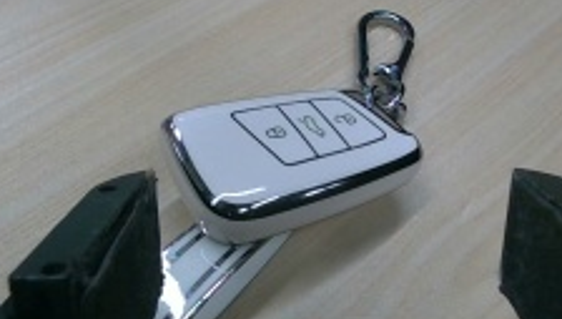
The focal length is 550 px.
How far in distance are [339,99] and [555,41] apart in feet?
0.372

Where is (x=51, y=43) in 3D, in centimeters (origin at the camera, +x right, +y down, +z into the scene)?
(-8.4, -4.2, 20.1)

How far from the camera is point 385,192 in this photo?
0.494ft

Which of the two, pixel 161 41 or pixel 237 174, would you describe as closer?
pixel 237 174

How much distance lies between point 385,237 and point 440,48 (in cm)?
8.7

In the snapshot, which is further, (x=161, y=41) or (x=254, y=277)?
(x=161, y=41)

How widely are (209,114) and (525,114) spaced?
0.118 meters

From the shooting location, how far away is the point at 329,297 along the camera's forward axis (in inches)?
5.96

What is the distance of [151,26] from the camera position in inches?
8.22

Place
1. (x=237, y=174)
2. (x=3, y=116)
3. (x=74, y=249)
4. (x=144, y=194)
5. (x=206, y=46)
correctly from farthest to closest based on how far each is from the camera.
1. (x=206, y=46)
2. (x=3, y=116)
3. (x=237, y=174)
4. (x=144, y=194)
5. (x=74, y=249)

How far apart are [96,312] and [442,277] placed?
0.368 ft

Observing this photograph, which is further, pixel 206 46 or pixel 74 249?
pixel 206 46

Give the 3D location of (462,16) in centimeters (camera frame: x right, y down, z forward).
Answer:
(7.5, -5.9, 22.2)

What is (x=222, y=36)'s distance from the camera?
0.680 ft

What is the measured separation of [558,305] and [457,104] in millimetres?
124

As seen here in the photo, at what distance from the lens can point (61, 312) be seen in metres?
0.066

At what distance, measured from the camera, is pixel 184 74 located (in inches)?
7.71

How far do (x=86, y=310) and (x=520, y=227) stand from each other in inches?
2.69

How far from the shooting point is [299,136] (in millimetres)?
144

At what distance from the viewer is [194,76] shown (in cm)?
19.5

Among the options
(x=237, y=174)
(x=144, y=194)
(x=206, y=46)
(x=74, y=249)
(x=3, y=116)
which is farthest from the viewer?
(x=206, y=46)

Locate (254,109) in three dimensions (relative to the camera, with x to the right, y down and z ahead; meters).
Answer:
(-0.007, -0.014, 0.148)

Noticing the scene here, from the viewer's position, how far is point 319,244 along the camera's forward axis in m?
0.160
